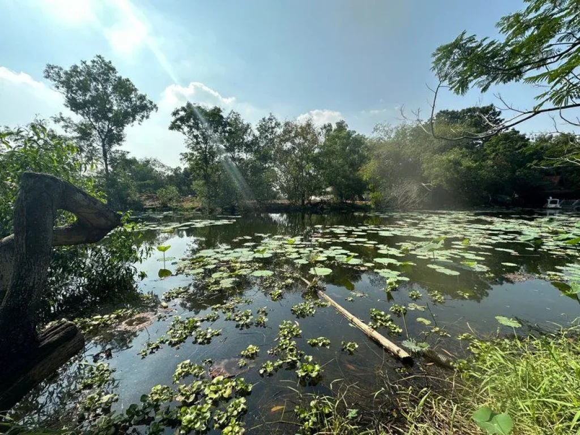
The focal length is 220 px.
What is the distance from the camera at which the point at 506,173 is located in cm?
2016

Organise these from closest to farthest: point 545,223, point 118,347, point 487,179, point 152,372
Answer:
point 152,372 < point 118,347 < point 545,223 < point 487,179

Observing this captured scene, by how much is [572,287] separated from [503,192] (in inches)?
1190

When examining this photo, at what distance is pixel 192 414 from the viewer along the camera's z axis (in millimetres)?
1577

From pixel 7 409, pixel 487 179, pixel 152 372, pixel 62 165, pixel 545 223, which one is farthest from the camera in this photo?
pixel 487 179

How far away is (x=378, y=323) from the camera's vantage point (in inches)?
109

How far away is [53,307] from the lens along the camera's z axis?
3.26 metres

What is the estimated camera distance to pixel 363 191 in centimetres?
2239

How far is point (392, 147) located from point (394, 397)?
22.4 m

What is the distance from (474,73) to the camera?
2.88 m

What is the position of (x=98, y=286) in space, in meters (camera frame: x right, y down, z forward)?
(-3.42, 1.23, 3.94)

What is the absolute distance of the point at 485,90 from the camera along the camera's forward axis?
3.09 metres

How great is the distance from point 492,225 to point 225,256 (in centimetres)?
1141

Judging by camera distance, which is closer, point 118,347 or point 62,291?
point 118,347

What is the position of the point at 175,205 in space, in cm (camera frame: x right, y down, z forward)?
(-1252, -134, 2414)

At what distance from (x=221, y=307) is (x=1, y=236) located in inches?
128

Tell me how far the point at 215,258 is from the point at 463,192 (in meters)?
23.9

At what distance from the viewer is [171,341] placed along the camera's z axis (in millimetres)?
2535

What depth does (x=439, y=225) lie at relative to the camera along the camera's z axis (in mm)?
9844

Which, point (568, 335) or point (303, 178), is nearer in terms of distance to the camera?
point (568, 335)

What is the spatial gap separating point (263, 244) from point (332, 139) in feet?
59.5

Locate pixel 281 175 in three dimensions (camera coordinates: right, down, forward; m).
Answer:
(-0.90, -4.25, 22.48)

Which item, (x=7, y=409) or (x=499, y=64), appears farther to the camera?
(x=499, y=64)
